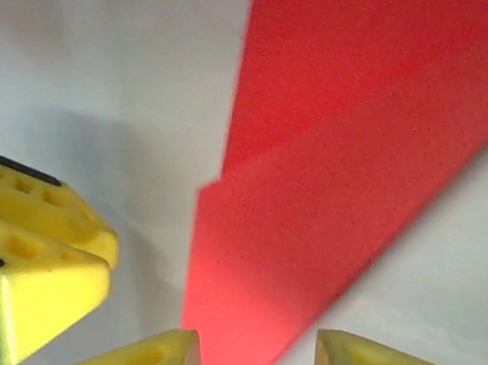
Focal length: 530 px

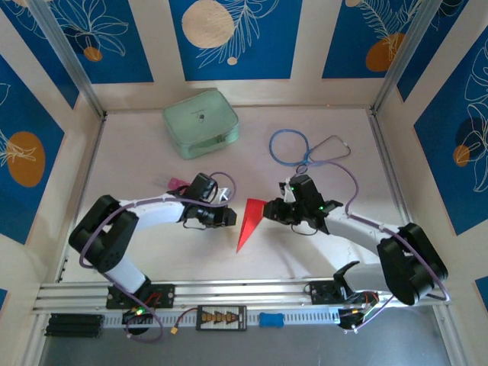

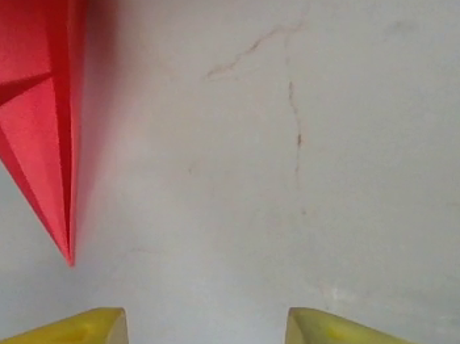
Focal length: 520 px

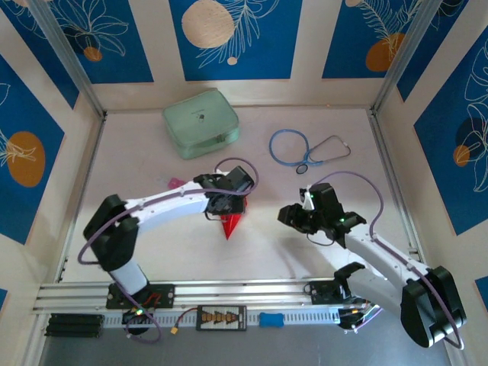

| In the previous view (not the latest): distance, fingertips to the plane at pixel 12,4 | 16.6 centimeters |
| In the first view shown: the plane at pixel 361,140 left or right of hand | right |
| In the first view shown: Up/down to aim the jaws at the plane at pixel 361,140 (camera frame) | up |
